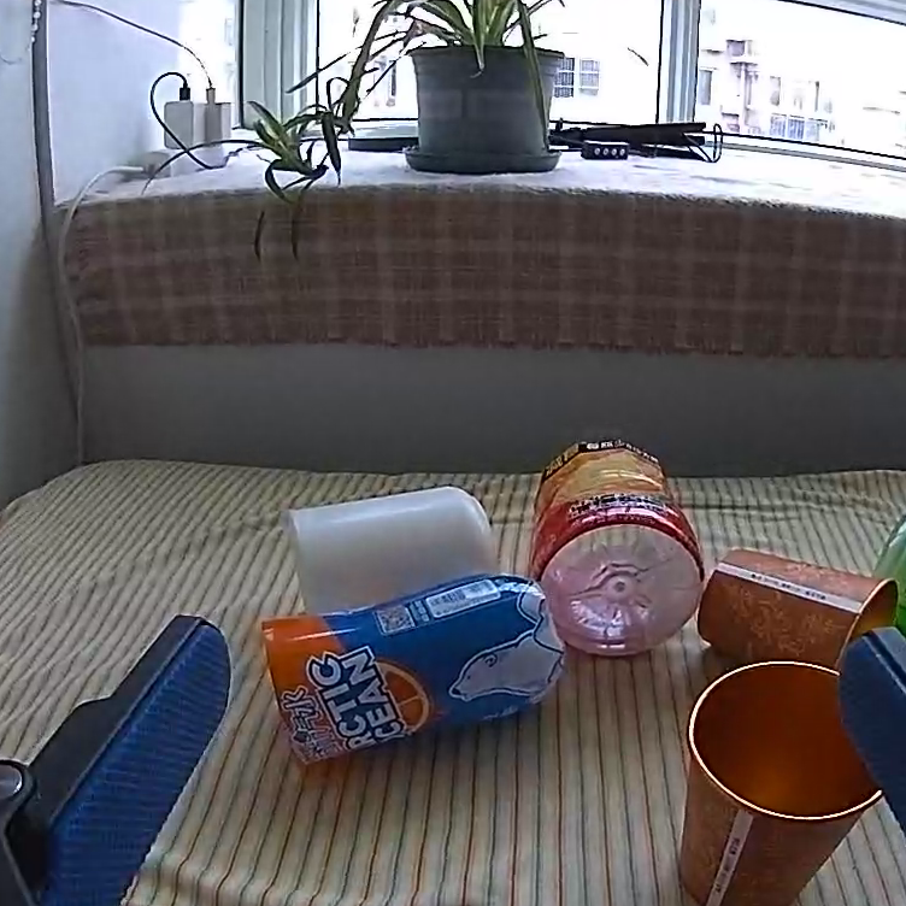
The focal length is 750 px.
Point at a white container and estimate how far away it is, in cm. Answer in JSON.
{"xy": [393, 536], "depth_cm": 34.2}
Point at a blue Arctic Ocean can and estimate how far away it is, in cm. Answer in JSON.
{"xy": [417, 681], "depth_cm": 28.1}
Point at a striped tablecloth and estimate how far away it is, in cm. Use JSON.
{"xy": [405, 862], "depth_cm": 24.7}
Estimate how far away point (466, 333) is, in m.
0.592
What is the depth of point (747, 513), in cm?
48.7
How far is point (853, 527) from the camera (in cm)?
47.2
